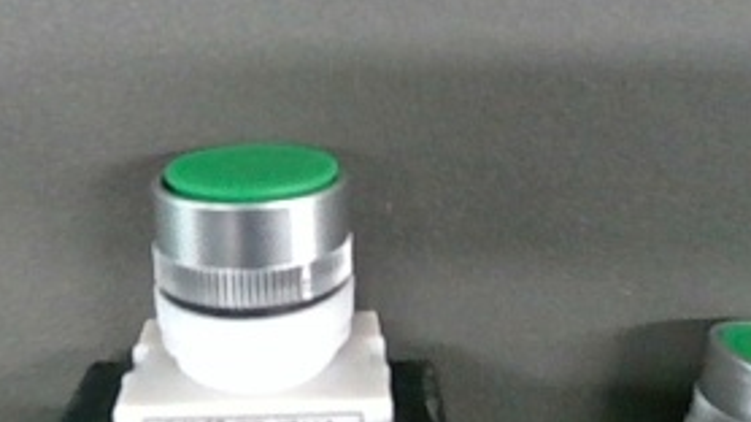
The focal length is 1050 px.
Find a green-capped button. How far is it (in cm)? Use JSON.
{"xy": [228, 174], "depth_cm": 14.4}
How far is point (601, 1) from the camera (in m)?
0.16
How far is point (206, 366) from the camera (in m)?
0.14
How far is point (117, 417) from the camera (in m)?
0.14
